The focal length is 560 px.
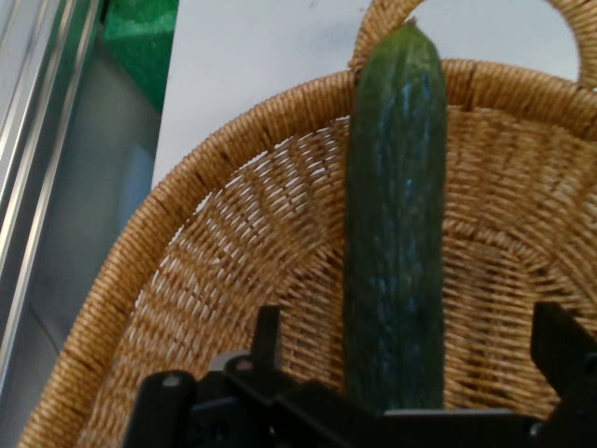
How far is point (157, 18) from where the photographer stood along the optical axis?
22.27 inches

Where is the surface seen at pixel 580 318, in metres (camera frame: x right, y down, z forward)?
(0.124, 0.042, 0.251)

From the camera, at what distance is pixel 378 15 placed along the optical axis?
0.776ft

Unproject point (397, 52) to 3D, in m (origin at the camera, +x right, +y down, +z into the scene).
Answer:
(0.038, -0.067, 0.221)

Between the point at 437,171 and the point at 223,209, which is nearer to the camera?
the point at 437,171

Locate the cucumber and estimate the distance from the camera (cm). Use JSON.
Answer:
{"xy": [396, 234], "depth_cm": 21.0}

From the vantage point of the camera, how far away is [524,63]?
34.8cm

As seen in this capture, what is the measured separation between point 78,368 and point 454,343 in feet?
0.533

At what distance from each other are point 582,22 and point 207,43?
10.94 inches

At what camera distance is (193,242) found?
264mm

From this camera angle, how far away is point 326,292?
282 mm

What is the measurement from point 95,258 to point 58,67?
0.689 ft

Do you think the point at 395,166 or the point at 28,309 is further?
the point at 28,309

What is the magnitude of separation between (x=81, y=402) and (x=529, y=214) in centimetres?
21.4

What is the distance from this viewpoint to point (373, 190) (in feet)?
0.705

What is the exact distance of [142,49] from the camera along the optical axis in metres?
0.590

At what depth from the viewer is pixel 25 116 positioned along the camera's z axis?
0.449m

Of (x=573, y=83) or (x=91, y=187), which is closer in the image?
(x=573, y=83)
